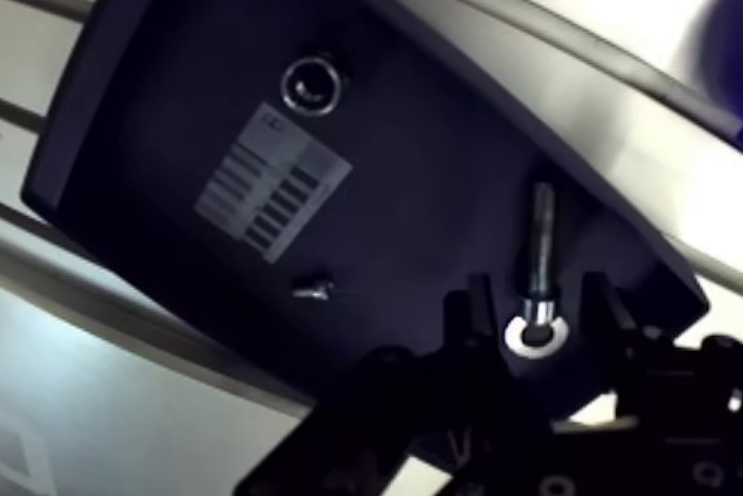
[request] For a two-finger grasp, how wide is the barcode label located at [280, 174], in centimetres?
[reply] 4 cm
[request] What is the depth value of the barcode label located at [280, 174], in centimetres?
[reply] 18 cm
